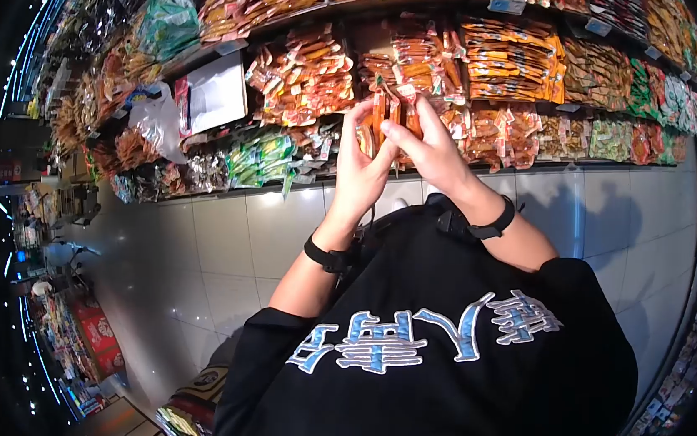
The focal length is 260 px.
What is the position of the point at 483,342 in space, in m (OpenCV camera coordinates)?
(0.117, 0.110, 0.182)

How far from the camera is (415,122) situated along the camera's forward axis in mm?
294

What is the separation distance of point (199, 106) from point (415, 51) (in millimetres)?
646

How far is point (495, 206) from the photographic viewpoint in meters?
0.284

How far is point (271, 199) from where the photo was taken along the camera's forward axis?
1.925 metres

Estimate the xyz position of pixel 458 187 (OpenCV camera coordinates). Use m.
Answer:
(0.128, -0.034, 0.278)

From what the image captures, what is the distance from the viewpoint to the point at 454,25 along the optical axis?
48.4cm

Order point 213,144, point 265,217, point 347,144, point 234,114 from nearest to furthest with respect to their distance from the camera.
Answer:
point 347,144
point 234,114
point 213,144
point 265,217

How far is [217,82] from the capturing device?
23.63 inches

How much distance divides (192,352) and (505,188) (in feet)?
10.351

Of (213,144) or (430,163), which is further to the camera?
(213,144)

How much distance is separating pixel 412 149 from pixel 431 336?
194 millimetres

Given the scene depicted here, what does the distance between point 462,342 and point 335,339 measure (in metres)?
0.125

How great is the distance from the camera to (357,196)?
0.306m

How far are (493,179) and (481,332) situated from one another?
53.92 inches

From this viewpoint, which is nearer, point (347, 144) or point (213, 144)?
point (347, 144)

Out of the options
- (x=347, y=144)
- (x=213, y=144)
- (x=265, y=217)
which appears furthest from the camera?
(x=265, y=217)

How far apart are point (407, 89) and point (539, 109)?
0.726 m

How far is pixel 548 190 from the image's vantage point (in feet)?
4.198

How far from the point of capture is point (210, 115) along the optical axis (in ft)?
2.071

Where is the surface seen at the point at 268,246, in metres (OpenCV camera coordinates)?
(-0.619, 0.225, 1.920)

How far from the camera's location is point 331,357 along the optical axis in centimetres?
22.0
